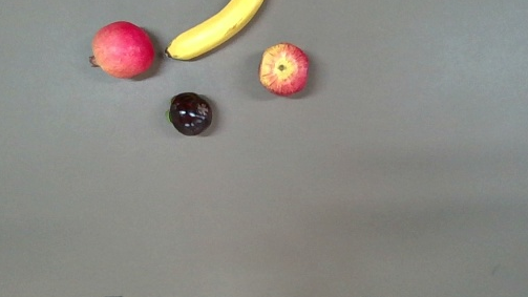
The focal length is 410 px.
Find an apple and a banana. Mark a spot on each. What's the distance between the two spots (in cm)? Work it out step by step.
Apple: pixel (286, 69), depth ≈ 53.4 cm
Banana: pixel (225, 13), depth ≈ 54.9 cm
Difference across the image ≈ 11.5 cm
Depth difference = 54.9 − 53.4 = 1.5 cm
Straight-line distance = √(difference across the image² + depth difference²) = √(11.5² + 1.5²) = 11.6 cm
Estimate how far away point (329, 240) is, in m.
0.632
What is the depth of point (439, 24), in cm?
57.8
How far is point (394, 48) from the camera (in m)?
0.585
